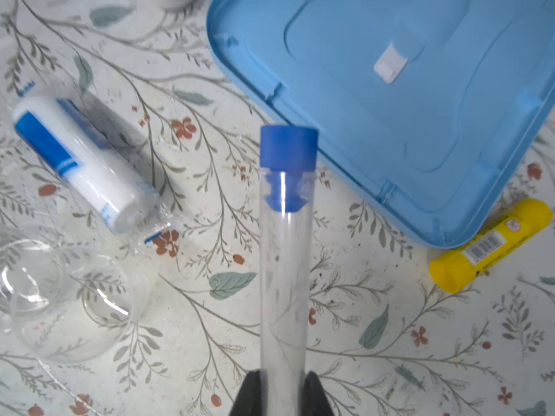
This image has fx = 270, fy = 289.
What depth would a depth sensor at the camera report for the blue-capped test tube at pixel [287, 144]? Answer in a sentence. The range from the camera to the blue-capped test tube at pixel [287, 144] is 6.4 centimeters.
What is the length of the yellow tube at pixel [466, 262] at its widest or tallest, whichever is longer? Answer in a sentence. The object referred to as the yellow tube at pixel [466, 262] is roughly 10.0 centimeters long.
